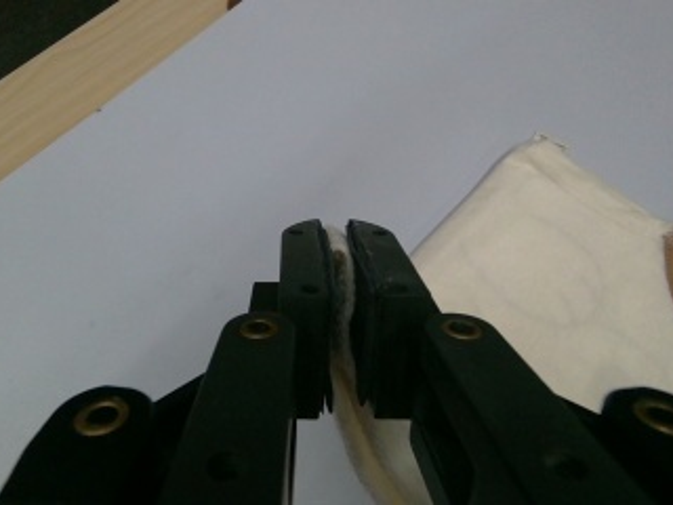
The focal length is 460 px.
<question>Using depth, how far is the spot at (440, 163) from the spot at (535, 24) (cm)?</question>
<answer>13.3</answer>
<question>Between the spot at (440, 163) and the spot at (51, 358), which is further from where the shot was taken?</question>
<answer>spot at (440, 163)</answer>
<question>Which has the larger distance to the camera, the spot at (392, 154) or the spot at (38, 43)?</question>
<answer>spot at (38, 43)</answer>
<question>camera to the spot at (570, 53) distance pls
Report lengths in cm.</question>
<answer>29.9</answer>
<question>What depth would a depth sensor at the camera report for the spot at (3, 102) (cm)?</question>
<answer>29.3</answer>
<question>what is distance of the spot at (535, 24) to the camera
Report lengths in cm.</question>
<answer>31.0</answer>
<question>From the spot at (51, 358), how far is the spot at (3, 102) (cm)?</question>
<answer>20.0</answer>
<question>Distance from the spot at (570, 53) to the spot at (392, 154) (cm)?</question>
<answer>14.1</answer>
